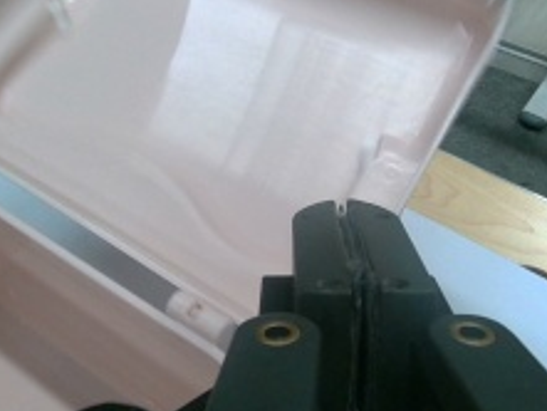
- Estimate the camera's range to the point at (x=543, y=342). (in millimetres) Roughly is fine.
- About 289 millimetres.
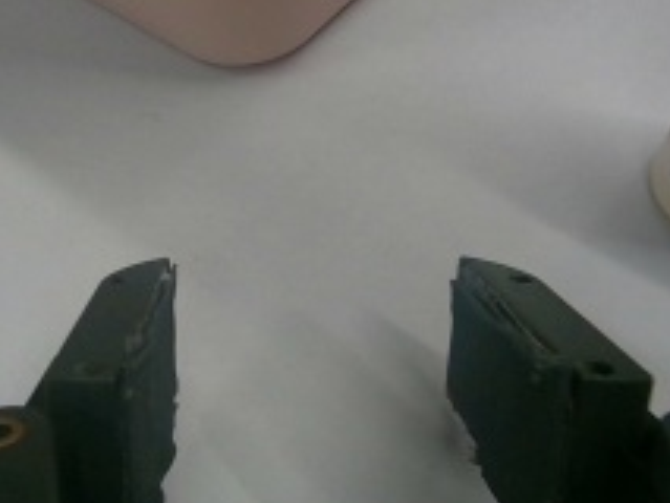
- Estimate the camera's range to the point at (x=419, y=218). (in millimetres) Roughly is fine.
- About 137 millimetres.
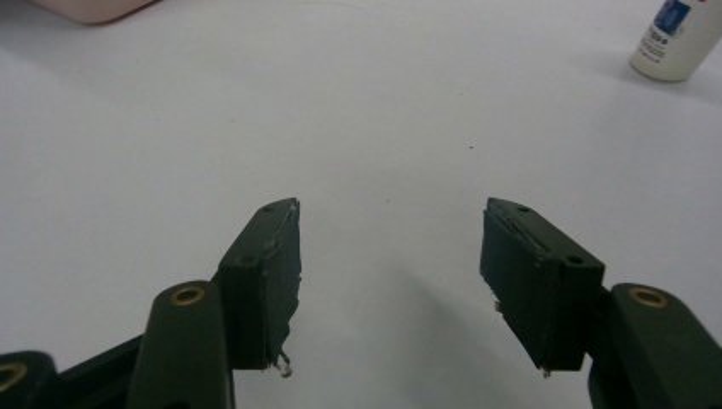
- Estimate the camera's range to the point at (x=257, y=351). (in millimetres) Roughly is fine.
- About 68 millimetres.
